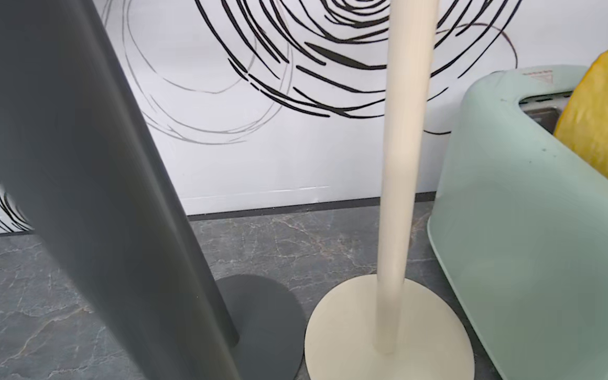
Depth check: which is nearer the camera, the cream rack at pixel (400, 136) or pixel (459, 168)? Of the cream rack at pixel (400, 136) and pixel (459, 168), the shallower in depth is the cream rack at pixel (400, 136).
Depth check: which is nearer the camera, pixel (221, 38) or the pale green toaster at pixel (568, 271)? Of pixel (221, 38) and the pale green toaster at pixel (568, 271), the shallower in depth is the pale green toaster at pixel (568, 271).
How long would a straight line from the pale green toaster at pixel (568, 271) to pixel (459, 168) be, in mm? The distance of the pale green toaster at pixel (568, 271) from pixel (459, 168) is about 119 mm.
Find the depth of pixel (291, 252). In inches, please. Along the camera's viewing axis, pixel (291, 252) is 15.6 in out.
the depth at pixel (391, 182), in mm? The distance from the camera to pixel (391, 182) is 191 mm.
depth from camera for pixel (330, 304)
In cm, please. The estimated depth of pixel (330, 304) from the camera is 33.4 cm.
